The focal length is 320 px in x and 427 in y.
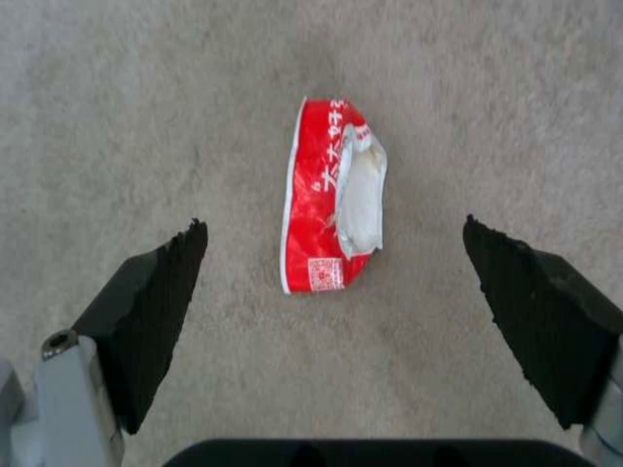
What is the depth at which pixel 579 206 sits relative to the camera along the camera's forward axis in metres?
0.267

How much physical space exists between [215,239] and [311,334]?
0.412 ft

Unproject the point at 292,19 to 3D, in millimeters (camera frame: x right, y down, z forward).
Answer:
(-25, -176, 349)

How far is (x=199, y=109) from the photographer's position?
358 mm

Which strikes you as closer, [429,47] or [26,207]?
[429,47]

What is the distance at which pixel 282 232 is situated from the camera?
321 millimetres

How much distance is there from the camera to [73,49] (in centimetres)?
41.1

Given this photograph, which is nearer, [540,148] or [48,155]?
[540,148]

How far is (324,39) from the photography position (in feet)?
1.110

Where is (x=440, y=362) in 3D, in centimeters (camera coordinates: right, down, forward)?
(10.9, 8.5, 27.3)

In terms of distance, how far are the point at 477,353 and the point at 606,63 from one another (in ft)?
0.730

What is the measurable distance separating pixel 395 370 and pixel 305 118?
0.204 metres

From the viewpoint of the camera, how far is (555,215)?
0.270m

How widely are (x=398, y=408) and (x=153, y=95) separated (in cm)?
37.0

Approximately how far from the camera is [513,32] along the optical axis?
300 millimetres

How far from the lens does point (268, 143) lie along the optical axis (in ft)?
1.100
